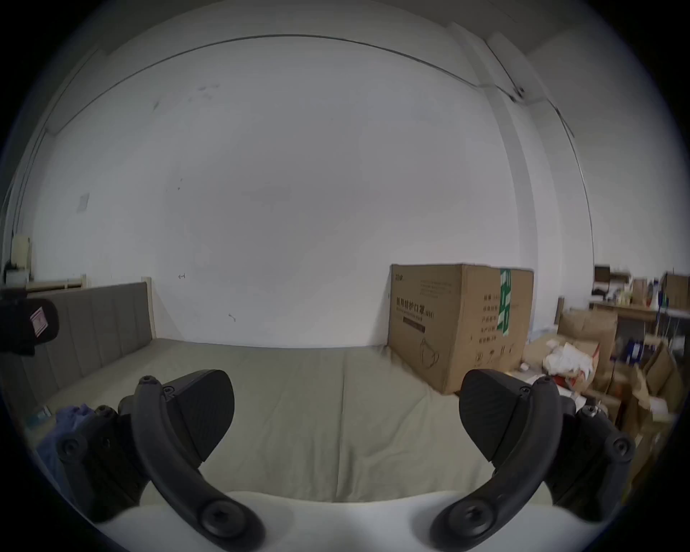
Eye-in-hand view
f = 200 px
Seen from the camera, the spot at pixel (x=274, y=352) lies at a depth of 100.6 centimetres.
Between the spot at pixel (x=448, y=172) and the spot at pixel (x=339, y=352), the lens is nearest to the spot at pixel (x=339, y=352).
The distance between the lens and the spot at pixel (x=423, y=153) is 123.1 centimetres.
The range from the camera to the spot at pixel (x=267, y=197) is 104.3 centimetres.
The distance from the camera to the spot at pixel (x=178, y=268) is 94.3 centimetres.
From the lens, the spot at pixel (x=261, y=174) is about 102.6 centimetres away.
